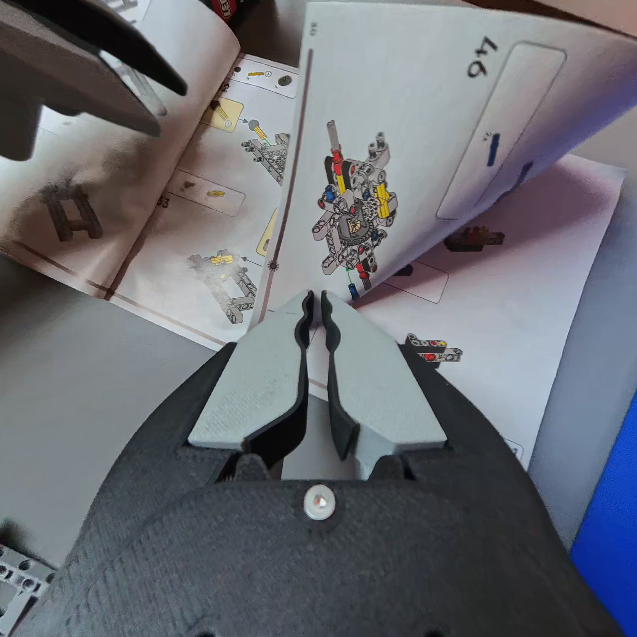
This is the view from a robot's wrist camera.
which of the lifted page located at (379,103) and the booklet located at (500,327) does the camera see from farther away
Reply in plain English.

Seen from the camera, of the lifted page located at (379,103) and the booklet located at (500,327) the further one is the booklet.

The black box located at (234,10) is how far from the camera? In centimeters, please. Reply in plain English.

Looking through the camera, the black box located at (234,10) is about 18.3 centimeters away.

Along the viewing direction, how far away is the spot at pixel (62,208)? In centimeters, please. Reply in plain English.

Relative to the camera, the spot at pixel (62,208) sits at a depth of 16.9 centimeters.

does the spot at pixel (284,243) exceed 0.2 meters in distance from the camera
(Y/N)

N

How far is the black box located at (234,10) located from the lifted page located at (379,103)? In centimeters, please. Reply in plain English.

As the crow flies, the black box located at (234,10) to the lifted page located at (379,103) is 16.7 centimeters.

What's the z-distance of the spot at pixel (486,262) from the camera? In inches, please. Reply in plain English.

The distance from the camera to the spot at pixel (486,262) is 6.3 inches.

